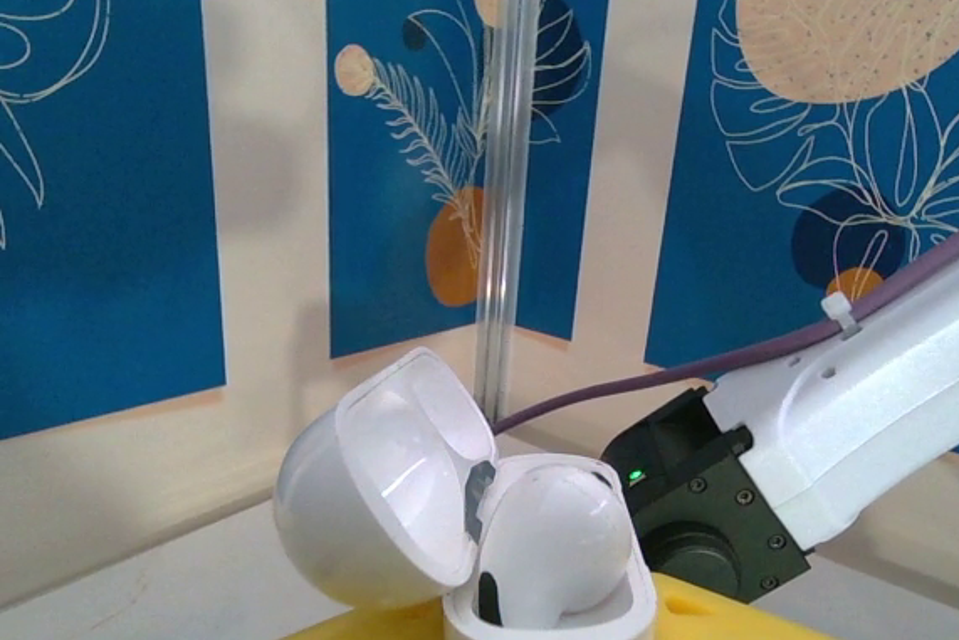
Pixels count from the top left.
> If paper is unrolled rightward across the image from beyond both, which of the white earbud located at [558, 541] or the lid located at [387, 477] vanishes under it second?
the white earbud
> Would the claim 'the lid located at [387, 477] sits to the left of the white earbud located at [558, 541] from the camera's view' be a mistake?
no
